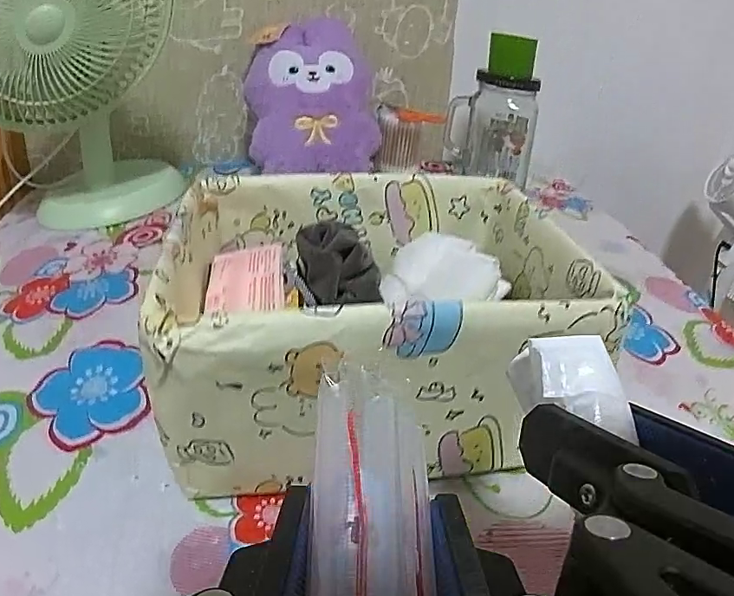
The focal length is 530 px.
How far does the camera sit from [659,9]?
62.0 centimetres

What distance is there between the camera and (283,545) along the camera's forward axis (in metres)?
0.09

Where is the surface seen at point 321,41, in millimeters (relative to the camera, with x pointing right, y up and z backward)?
(-51, 297, -561)

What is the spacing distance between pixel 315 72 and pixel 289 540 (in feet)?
1.75

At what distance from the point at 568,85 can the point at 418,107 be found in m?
0.22

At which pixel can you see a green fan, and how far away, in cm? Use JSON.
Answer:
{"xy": [59, 45], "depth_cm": 35.1}

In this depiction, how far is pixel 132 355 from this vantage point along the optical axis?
0.31 m

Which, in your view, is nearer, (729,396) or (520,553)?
(520,553)

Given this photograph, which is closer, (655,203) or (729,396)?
(729,396)

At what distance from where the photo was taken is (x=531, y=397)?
13.3 cm

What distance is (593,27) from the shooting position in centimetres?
63.1

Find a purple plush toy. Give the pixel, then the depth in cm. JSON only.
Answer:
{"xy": [310, 99], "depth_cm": 52.8}

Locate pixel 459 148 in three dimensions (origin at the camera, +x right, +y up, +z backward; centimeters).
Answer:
(10.7, 17.5, -59.8)

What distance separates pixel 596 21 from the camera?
62.7 cm

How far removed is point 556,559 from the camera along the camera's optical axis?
0.665 ft

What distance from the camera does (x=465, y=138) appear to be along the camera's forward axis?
58.2 cm

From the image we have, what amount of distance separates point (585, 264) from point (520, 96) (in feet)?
1.20

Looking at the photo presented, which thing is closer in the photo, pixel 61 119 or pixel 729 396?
pixel 729 396

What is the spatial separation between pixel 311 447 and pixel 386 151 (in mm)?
469
